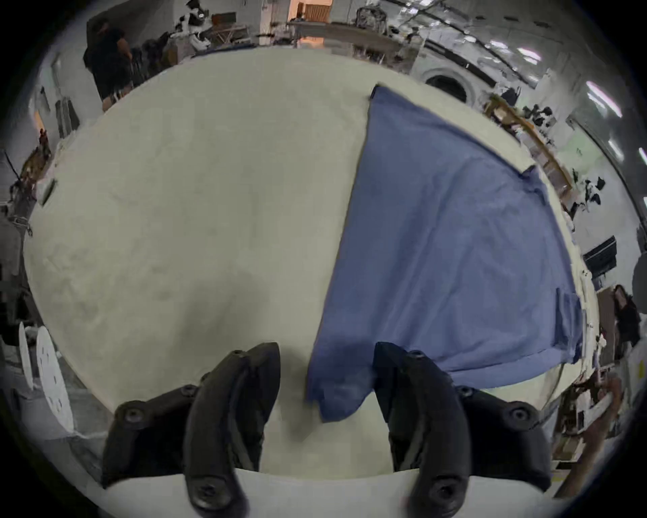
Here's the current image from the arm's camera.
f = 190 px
Input: In terms of distance to the camera, which is greater: the point at 299,110 or the point at 459,145? Tell me briefly.
Output: Probably the point at 459,145.
Input: Determine the distance from the point at 427,133 to the point at 299,110. Tell me briefly.
Output: My estimate is 21.0 centimeters.
Input: Is the point at 285,95 nearer the camera than the point at 268,131 is? (Y/N)
Output: N
Input: Depth estimate for the point at 170,151, please. Tell me briefly.
Output: 15.6 centimeters from the camera.
